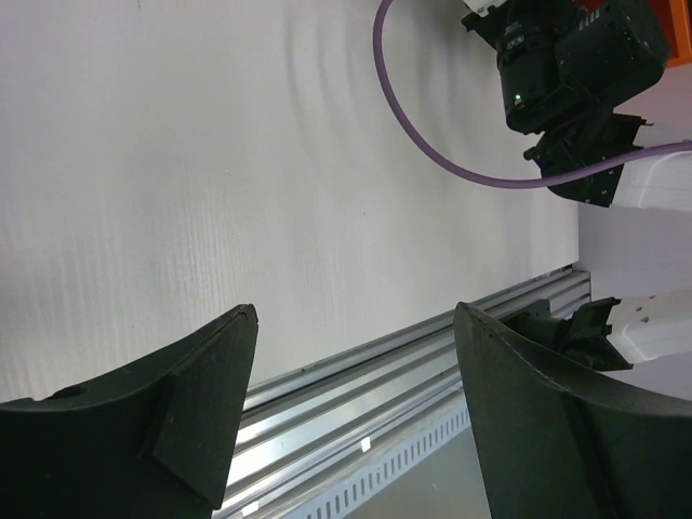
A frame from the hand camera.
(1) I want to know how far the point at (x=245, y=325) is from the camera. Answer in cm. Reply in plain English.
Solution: The point at (x=245, y=325) has a depth from the camera of 13.5 cm.
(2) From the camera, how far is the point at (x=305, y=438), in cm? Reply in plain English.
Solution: Measured from the camera, the point at (x=305, y=438) is 37.2 cm away.
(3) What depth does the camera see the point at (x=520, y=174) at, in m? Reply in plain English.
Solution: In this image, the depth of the point at (x=520, y=174) is roughly 0.624 m.
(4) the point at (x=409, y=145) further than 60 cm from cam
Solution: no
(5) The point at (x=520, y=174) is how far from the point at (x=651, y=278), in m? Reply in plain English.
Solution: The real-world distance between the point at (x=651, y=278) and the point at (x=520, y=174) is approximately 0.359 m.
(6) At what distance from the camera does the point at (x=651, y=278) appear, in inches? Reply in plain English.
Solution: In this image, the depth of the point at (x=651, y=278) is roughly 29.8 in.
